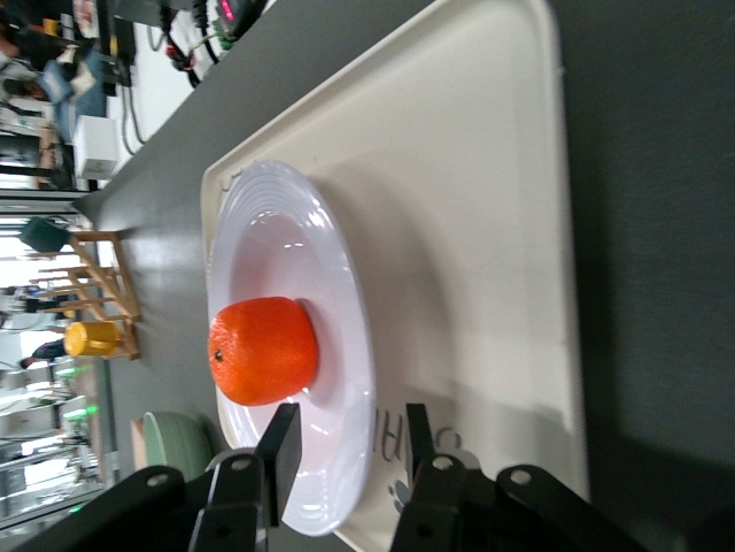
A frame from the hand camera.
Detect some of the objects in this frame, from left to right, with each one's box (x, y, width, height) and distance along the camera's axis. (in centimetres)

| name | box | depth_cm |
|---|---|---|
| dark green container | [18, 217, 52, 35] | 92.9 |
| yellow bucket | [64, 321, 57, 35] | 87.0 |
| white box | [74, 115, 44, 64] | 96.0 |
| green bowl | [144, 412, 68, 69] | 49.4 |
| beige tray | [202, 0, 385, 552] | 19.5 |
| orange fruit | [208, 297, 110, 109] | 25.0 |
| white plate | [208, 161, 166, 375] | 27.9 |

